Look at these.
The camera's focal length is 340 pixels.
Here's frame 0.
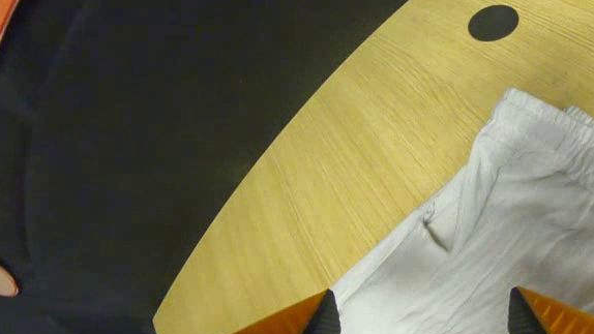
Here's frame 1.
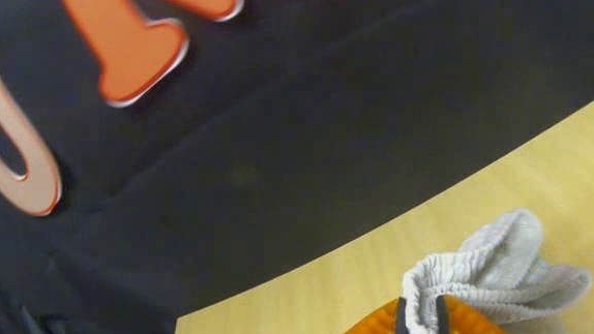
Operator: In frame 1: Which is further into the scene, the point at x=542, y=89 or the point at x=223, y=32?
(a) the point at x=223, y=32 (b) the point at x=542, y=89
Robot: b
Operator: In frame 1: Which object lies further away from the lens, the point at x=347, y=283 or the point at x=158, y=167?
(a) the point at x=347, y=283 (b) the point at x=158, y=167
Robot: a
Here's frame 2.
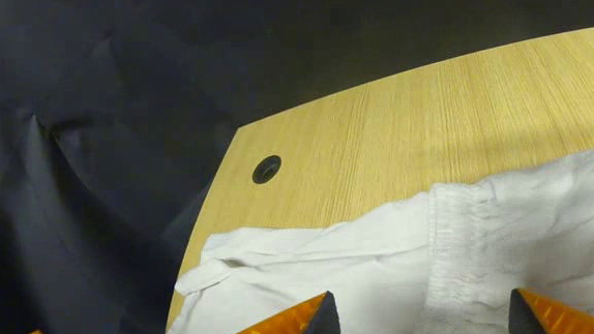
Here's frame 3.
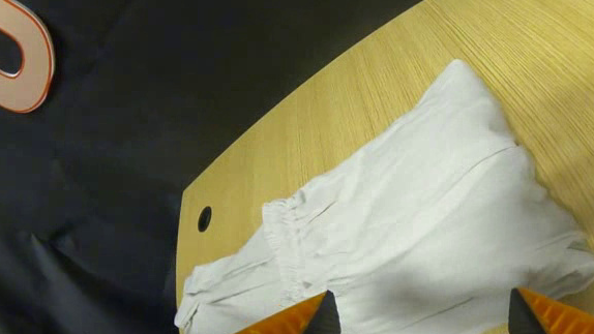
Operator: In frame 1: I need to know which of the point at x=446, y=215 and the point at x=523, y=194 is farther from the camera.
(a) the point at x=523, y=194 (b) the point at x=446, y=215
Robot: b
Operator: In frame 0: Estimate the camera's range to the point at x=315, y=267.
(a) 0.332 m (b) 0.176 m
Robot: a
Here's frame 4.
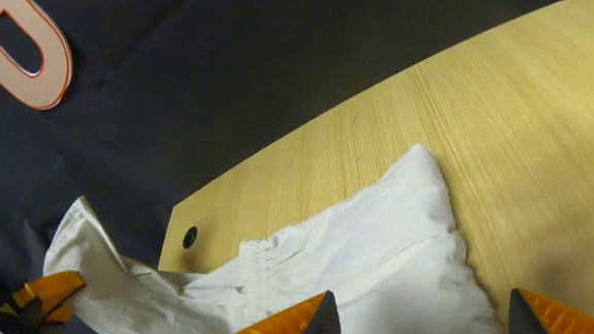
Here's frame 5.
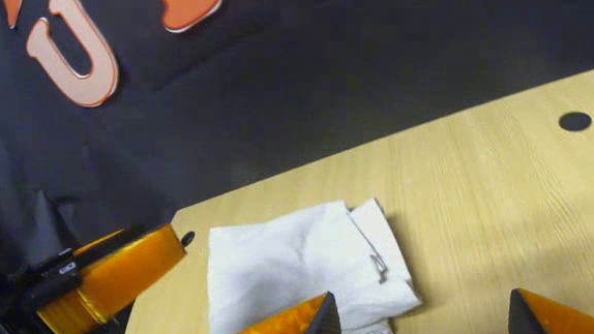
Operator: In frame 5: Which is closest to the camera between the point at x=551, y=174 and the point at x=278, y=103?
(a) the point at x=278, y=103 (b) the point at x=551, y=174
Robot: b
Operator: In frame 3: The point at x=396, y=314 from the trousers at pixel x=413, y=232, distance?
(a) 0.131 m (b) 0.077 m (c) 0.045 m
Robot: b
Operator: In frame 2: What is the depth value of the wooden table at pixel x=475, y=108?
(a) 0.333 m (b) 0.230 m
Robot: a
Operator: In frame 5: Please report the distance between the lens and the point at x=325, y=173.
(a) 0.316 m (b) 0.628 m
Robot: b
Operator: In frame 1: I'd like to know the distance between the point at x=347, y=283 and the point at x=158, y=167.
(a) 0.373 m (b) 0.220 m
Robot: a
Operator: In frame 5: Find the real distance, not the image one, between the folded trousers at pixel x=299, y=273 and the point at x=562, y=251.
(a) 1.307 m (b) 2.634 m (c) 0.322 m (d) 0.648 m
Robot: c
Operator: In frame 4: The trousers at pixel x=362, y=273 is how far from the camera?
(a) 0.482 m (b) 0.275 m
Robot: b
